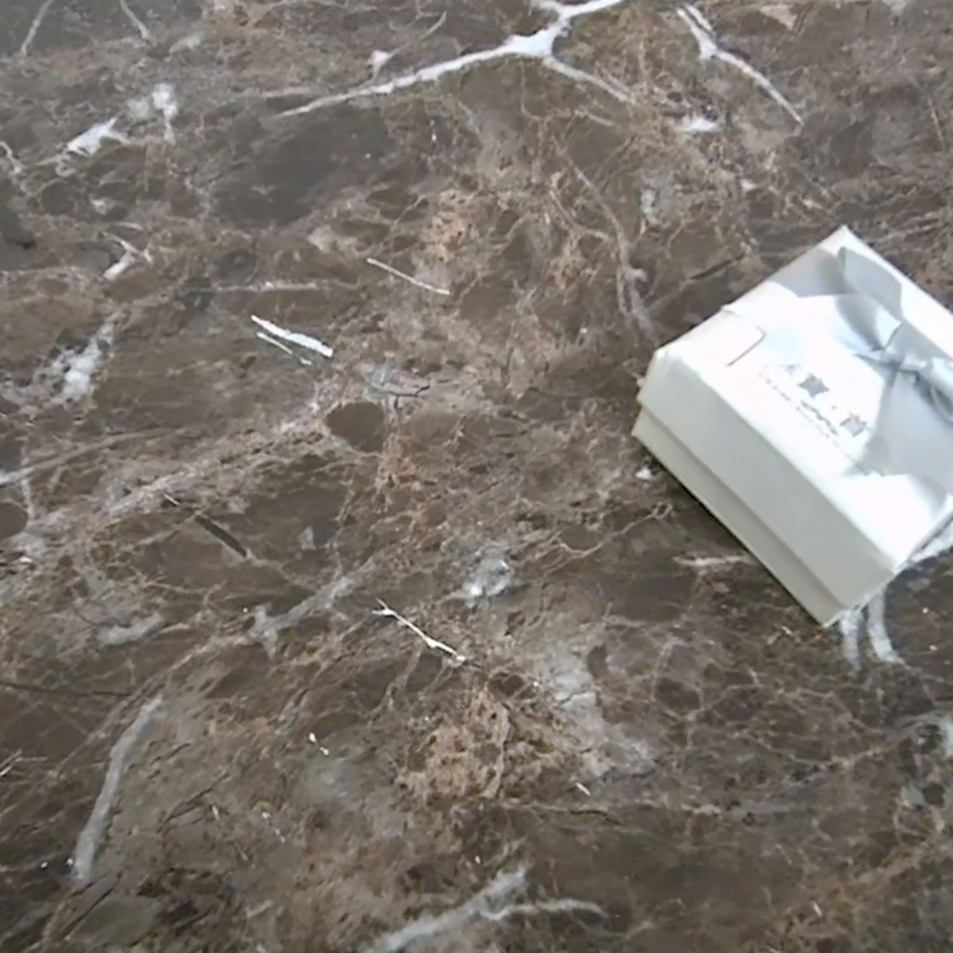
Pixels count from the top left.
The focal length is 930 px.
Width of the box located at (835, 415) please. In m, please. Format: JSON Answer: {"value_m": 0.070}
